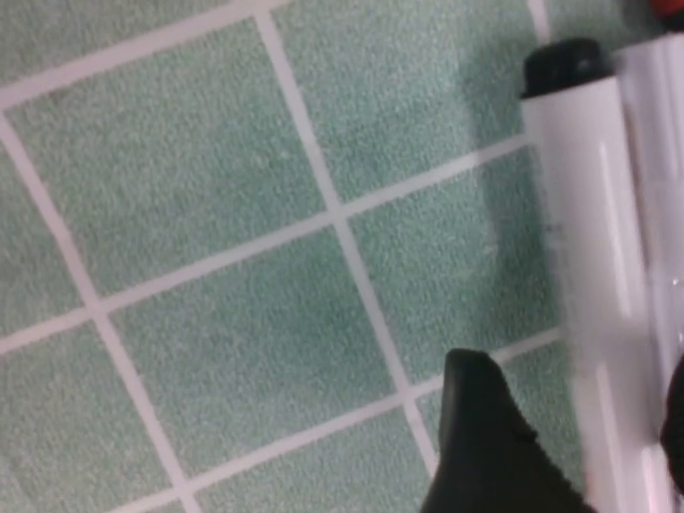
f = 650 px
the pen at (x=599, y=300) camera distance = 110 millimetres
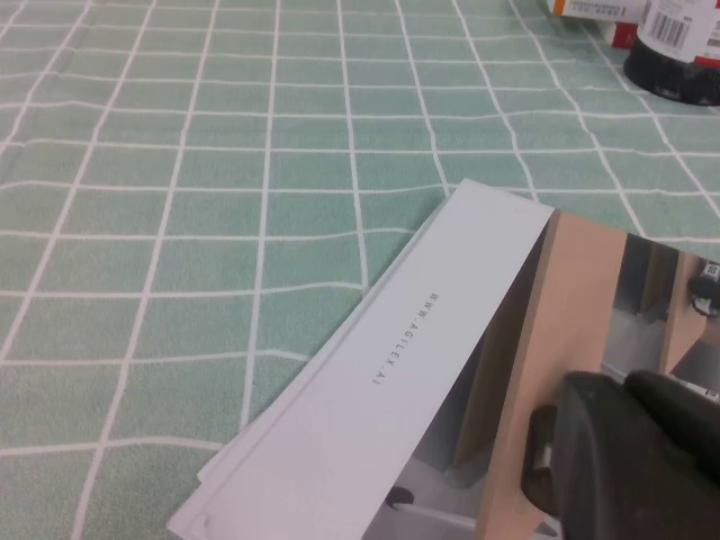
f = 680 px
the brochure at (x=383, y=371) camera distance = 267 millimetres
